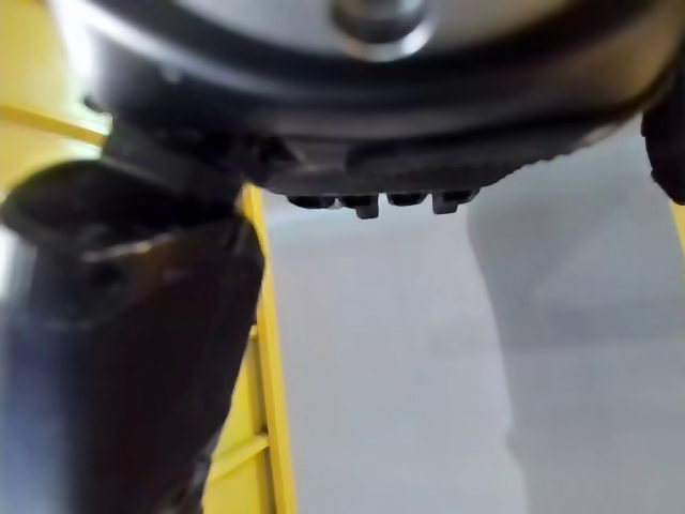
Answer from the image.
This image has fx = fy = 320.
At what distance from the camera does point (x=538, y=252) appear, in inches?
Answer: Maybe 28.4 in.
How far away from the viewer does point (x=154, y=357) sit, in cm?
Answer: Maybe 4.7 cm.
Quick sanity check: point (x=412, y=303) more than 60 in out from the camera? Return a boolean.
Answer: False
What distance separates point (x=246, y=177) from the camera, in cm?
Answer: Roughly 6.5 cm.
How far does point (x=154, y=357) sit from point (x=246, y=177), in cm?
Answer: Best guess: 3.7 cm.
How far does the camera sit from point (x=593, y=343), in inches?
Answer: I'd estimate 26.4 in.
